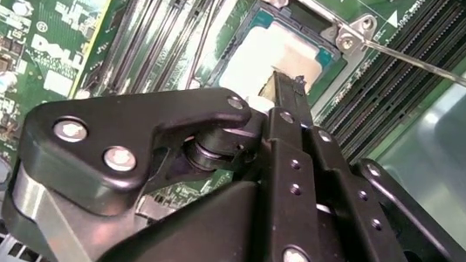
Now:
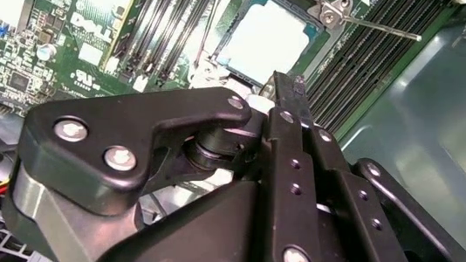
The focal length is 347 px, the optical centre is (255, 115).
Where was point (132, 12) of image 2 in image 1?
[100, 38]
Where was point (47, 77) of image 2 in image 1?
[8, 109]
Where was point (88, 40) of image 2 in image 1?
[54, 67]
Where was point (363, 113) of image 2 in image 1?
[384, 150]
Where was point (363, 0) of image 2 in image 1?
[389, 21]
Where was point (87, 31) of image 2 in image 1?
[53, 56]
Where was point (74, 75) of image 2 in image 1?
hidden
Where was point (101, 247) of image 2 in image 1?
on the gripper
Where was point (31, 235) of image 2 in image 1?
on the gripper
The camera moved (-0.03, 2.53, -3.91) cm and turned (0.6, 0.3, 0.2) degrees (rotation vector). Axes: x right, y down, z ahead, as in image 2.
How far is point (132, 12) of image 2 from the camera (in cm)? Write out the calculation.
Same point in image 1: (100, 38)
Lens distortion: small
Corrected for the turn = (100, 38) rotated by (-0.6, -0.3, -0.2) degrees = (98, 42)
Shift in x = 98 − 132 = -34 px
Pixels from centre = 98 − 255 = -157 px
Depth = (focal length × move right − pixels from centre × move ahead) ÷ shift = (347 × (-0.03) − (-157) × (-3.91)) ÷ (-34) = (-10.41 − 613.87) ÷ (-34) = -624.28 ÷ (-34) = 18.4 cm
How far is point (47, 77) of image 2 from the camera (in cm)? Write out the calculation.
Same point in image 1: (8, 109)
Lens distortion: small
Corrected for the turn = (8, 109) rotated by (-0.6, -0.3, -0.2) degrees = (5, 113)
Shift in x = 5 − 47 = -42 px
Pixels from centre = 5 − 255 = -250 px
Depth = (focal length × move right − pixels from centre × move ahead) ÷ shift = (347 × (-0.03) − (-250) × (-3.91)) ÷ (-42) = (-10.41 − 977.5) ÷ (-42) = -987.91 ÷ (-42) = 23.5 cm
